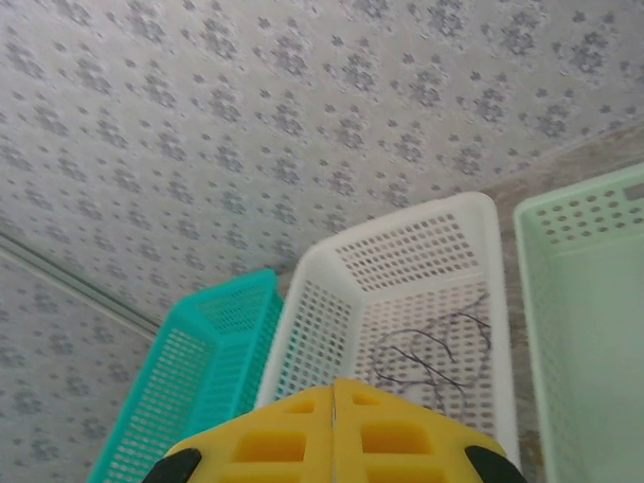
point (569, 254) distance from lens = 43 cm
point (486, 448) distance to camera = 6 cm
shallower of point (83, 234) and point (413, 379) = point (413, 379)
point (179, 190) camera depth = 67 cm
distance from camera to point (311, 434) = 7 cm
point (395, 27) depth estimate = 47 cm
